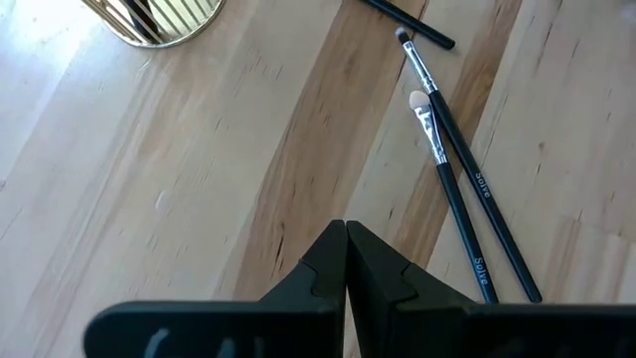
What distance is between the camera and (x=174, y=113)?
169 mm

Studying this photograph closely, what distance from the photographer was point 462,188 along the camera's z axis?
0.492 feet

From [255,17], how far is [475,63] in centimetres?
11.8

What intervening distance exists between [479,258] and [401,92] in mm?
85

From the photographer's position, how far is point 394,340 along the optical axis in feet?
0.199

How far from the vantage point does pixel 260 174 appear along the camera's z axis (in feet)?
0.523

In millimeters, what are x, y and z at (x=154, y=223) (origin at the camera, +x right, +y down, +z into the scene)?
(-82, 20, 159)

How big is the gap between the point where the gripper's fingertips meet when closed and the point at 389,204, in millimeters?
48

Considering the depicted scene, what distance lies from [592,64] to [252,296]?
0.198 meters

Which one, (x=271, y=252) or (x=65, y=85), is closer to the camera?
(x=271, y=252)

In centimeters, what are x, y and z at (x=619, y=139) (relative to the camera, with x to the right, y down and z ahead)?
(13.9, -2.0, 14.8)

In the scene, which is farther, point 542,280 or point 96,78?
point 96,78

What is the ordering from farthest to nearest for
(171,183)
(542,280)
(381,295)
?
(171,183) > (542,280) > (381,295)

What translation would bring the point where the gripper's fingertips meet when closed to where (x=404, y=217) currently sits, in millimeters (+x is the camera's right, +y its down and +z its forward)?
(29, -3, 40)

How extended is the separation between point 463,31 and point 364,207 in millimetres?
104

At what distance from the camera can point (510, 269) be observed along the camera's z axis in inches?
5.58

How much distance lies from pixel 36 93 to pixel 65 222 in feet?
0.251

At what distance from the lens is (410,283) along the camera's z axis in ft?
0.214

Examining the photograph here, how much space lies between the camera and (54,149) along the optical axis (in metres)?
0.171

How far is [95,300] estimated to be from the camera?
155 mm

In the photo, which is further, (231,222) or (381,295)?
(231,222)

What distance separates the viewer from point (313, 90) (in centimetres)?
16.5

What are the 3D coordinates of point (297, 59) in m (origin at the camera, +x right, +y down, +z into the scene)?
(-0.012, -0.065, 0.168)

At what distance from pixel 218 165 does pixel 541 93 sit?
162mm

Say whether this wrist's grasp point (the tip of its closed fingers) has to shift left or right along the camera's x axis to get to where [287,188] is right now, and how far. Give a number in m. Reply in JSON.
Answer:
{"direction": "left", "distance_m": 0.026}

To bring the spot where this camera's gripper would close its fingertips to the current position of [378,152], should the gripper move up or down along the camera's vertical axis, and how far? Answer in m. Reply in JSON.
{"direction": "up", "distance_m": 0.034}

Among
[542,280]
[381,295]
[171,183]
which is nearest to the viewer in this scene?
[381,295]
